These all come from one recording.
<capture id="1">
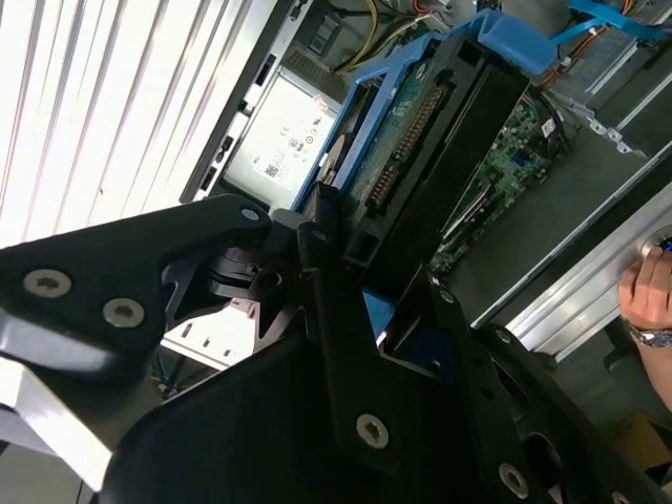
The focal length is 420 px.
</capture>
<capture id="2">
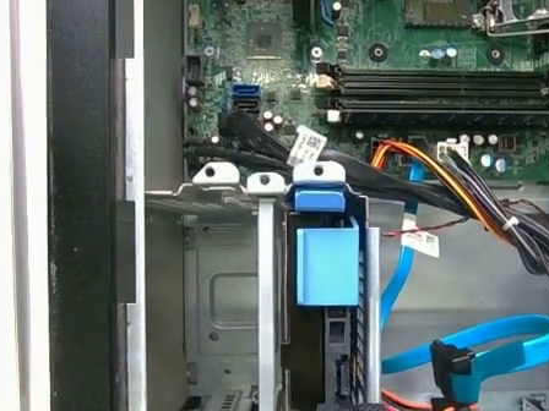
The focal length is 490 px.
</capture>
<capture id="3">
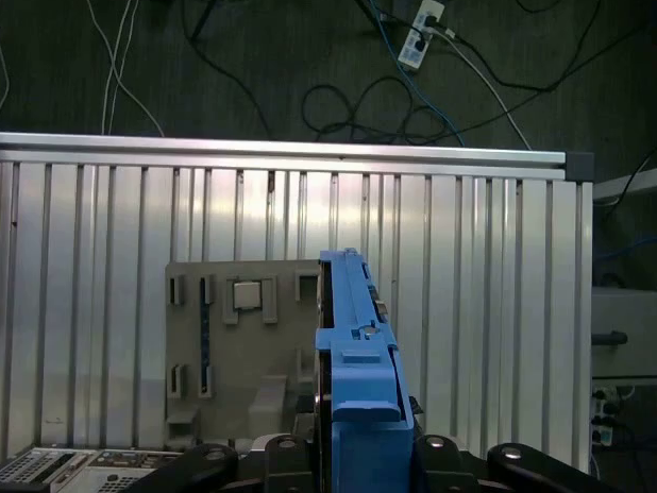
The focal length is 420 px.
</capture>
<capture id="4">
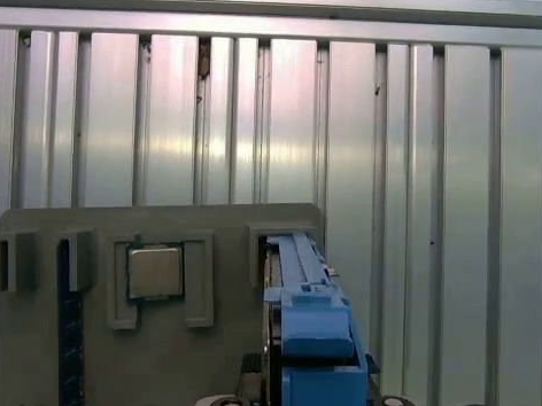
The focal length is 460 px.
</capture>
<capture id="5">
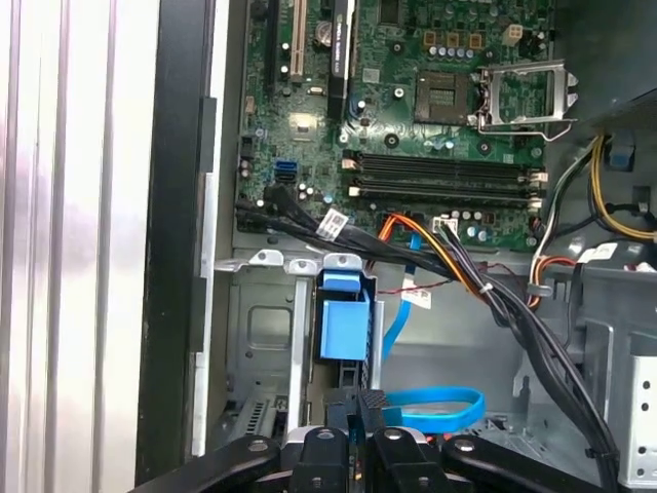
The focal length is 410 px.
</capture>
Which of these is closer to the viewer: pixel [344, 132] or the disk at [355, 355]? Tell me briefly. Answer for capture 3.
The disk at [355, 355].
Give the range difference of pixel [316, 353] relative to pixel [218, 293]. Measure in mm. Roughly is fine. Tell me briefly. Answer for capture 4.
Approximately -177 mm.
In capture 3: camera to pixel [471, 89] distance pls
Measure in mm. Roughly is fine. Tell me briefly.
Roughly 1422 mm.
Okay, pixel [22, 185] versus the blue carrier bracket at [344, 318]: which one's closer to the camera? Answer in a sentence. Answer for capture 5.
The blue carrier bracket at [344, 318] is nearer the lens.
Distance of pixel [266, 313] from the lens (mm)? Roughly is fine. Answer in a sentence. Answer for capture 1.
Its depth is about 108 mm.
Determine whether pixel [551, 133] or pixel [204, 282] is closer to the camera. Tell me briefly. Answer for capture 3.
Closer: pixel [204, 282]
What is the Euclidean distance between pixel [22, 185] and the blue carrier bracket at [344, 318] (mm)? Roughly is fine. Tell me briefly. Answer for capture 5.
Looks like 318 mm.
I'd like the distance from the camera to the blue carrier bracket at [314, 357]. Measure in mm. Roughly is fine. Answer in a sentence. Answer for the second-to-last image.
I'd say 115 mm.
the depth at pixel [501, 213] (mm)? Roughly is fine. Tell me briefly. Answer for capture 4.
About 308 mm from the camera.
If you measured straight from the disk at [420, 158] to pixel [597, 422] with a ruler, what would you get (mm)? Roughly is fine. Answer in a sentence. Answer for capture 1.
The distance is about 2751 mm.
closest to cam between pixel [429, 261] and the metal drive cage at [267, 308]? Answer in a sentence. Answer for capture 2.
It looks like the metal drive cage at [267, 308] is nearer.
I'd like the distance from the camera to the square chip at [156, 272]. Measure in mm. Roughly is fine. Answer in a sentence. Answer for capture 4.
The depth is 285 mm.
